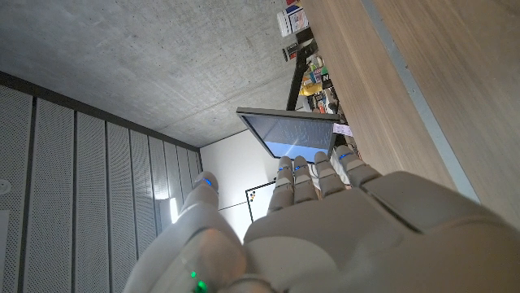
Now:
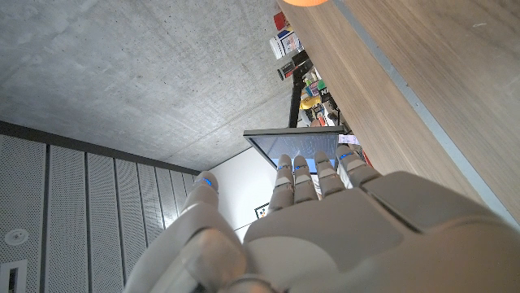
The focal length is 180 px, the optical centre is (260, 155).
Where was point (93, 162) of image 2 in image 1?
[83, 122]
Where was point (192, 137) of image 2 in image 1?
[188, 110]
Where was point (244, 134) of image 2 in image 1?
[238, 111]
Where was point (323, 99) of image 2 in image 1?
[324, 86]
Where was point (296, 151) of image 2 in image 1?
[289, 137]
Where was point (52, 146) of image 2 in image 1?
[39, 99]
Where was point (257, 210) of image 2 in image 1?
[247, 192]
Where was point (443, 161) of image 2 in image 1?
[431, 157]
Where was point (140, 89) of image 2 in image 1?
[135, 51]
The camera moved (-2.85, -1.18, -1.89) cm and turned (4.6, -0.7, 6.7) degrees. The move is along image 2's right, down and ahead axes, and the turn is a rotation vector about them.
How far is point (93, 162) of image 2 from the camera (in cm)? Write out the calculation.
In image 1: (83, 122)
Lens distortion: small
With the camera's turn undone = (83, 122) rotated by (-4.6, 0.7, -6.7) degrees = (87, 157)
Parallax in x = 87 − 93 = -6 px, too small to triangulate
Depth by eye ≈ 135.5 cm
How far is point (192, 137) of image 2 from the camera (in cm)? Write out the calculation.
In image 1: (188, 110)
Lens distortion: small
With the camera's turn undone = (188, 110) rotated by (-4.6, 0.7, -6.7) degrees = (188, 134)
Parallax in x = 188 − 192 = -4 px, too small to triangulate
Depth by eye ≈ 179.9 cm
